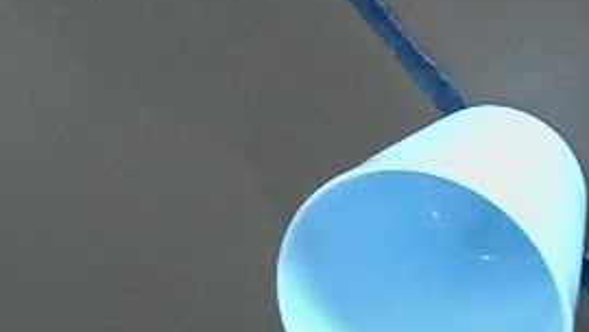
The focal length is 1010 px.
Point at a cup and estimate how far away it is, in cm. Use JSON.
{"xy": [428, 267], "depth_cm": 30.9}
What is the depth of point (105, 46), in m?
0.356
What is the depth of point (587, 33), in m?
0.303
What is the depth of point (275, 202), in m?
0.351
